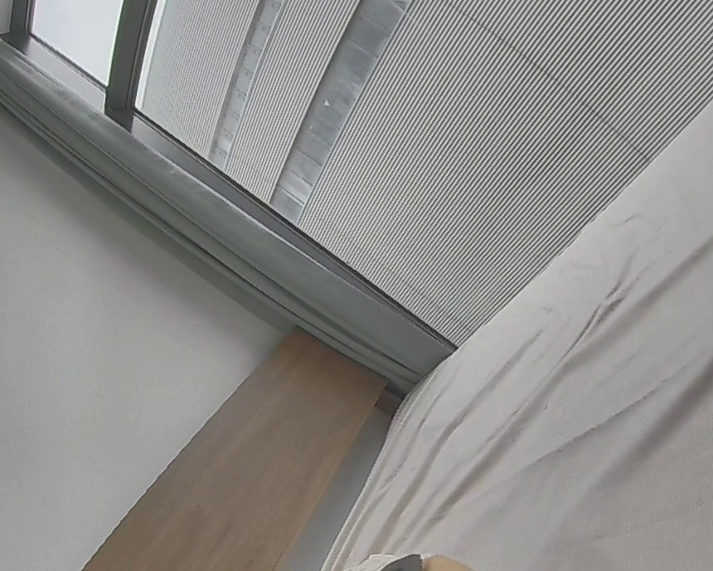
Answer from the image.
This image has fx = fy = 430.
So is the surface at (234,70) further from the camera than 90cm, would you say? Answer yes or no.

yes

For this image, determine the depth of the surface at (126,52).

147.3cm

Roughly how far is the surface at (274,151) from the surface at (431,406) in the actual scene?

95.8cm

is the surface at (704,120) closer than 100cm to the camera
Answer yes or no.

yes

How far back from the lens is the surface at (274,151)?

142.9cm

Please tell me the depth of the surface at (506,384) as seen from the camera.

73.4cm

